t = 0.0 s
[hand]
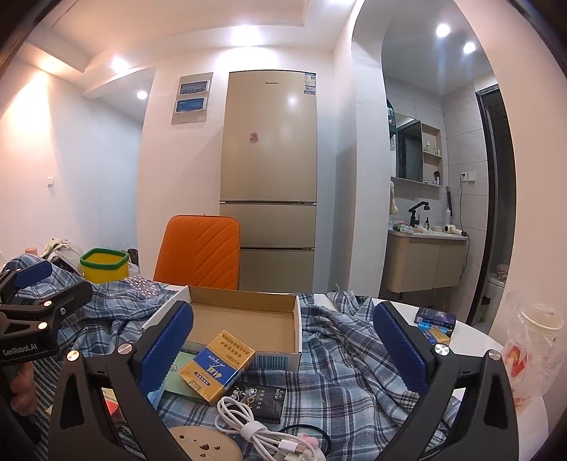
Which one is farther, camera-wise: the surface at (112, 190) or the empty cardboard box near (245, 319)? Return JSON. {"value": "surface at (112, 190)"}
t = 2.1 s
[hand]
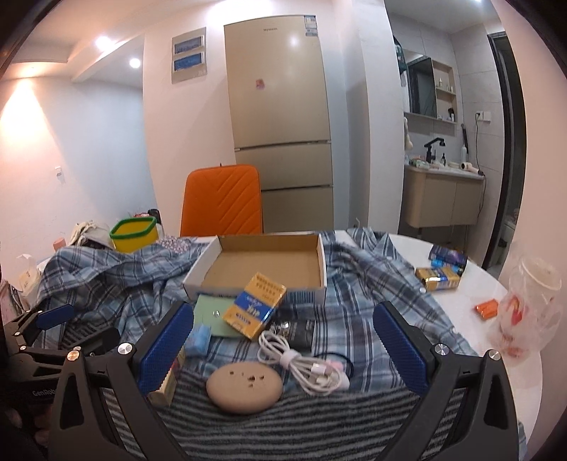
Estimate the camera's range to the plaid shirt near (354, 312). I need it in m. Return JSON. {"value_m": 0.30}
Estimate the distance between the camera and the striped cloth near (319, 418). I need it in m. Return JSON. {"value_m": 0.14}
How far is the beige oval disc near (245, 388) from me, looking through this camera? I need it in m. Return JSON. {"value_m": 0.18}
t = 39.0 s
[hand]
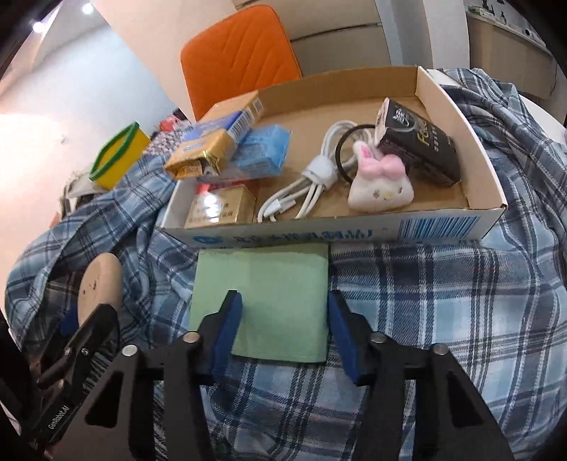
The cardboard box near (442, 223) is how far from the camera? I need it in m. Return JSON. {"value_m": 0.09}
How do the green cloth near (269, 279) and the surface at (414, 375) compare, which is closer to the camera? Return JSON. {"value": "surface at (414, 375)"}
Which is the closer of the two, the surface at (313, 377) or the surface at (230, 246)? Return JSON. {"value": "surface at (313, 377)"}
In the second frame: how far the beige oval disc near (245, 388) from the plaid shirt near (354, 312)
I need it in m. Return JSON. {"value_m": 0.19}
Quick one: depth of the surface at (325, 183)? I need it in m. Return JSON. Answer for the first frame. {"value_m": 1.64}
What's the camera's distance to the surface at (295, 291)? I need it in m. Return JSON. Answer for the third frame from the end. {"value_m": 1.21}
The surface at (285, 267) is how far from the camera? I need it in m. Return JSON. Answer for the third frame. {"value_m": 0.13}
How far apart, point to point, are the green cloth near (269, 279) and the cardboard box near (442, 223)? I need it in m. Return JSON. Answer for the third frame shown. {"value_m": 0.10}
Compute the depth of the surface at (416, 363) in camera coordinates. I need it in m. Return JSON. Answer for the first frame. {"value_m": 0.06}
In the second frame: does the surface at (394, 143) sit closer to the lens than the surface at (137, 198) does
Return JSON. {"value": true}
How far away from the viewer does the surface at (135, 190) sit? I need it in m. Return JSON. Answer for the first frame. {"value_m": 2.85}
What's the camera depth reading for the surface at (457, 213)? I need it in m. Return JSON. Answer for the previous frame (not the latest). {"value_m": 1.25}
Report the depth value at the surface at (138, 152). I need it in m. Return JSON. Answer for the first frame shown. {"value_m": 2.77}
